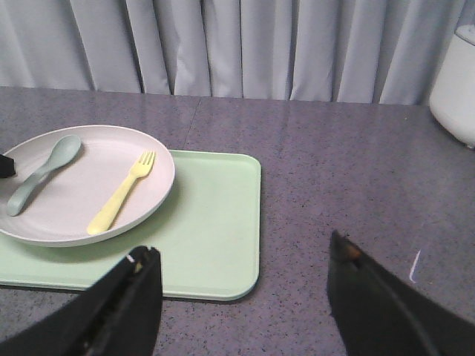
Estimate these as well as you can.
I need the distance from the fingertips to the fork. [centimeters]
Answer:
36.6 centimeters
